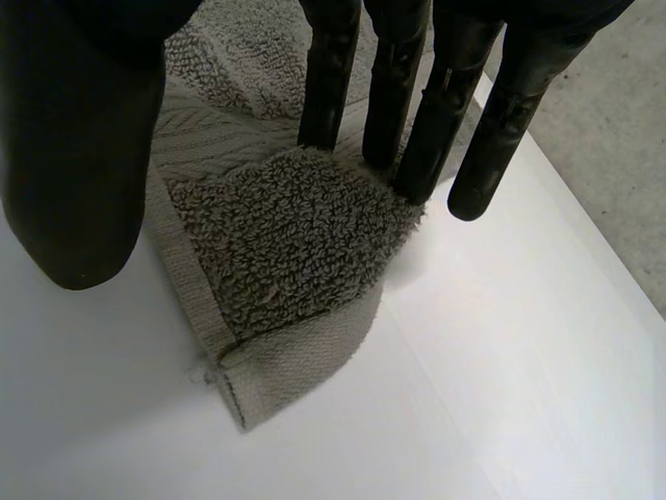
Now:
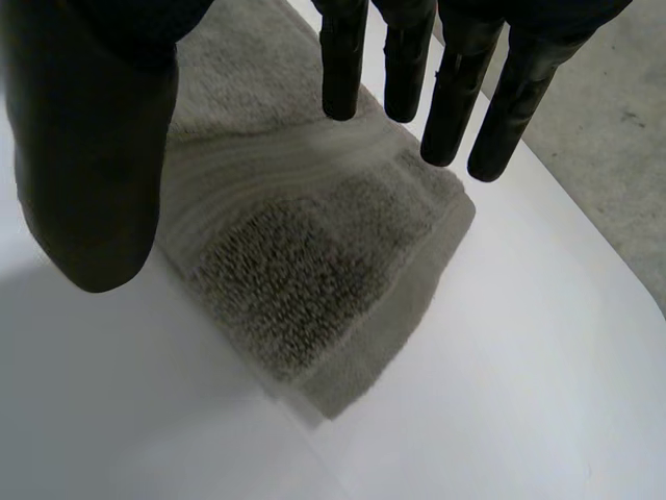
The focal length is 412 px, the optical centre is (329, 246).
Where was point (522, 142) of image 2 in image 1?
[573, 196]
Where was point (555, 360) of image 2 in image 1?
[618, 387]
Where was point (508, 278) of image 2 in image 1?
[573, 302]
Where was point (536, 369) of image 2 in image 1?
[603, 388]
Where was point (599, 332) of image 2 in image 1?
[654, 379]
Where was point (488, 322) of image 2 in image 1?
[560, 332]
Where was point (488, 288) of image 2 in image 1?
[558, 304]
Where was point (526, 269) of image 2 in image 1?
[587, 300]
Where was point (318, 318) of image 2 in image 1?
moved
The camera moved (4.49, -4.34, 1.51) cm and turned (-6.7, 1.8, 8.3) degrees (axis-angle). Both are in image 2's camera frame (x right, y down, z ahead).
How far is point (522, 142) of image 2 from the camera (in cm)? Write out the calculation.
Match in image 1: (573, 196)
Lens distortion: small
Without the rotation = (573, 196) rotated by (6.7, -1.8, -8.3) degrees = (549, 113)
Shift in y = 113 - 142 = -29 px
Pixels from centre = 113 - 246 = -133 px
Depth = (focal length * move down - pixels from centre * move ahead) / shift = (412 * (-4.34) - (-133) * 1.51) / (-29) = (-1788.08 - (-200.83)) / (-29) = -1587.25 / (-29) = 54.7 cm
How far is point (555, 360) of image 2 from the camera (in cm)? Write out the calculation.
Match in image 1: (618, 387)
Lens distortion: small
Without the rotation = (618, 387) rotated by (6.7, -1.8, -8.3) degrees = (605, 293)
Shift in y = 293 - 360 = -67 px
Pixels from centre = 293 - 246 = 47 px
Depth = (focal length * move down - pixels from centre * move ahead) / shift = (412 * (-4.34) - 47 * 1.51) / (-67) = (-1788.08 - 70.97) / (-67) = -1859.05 / (-67) = 27.7 cm
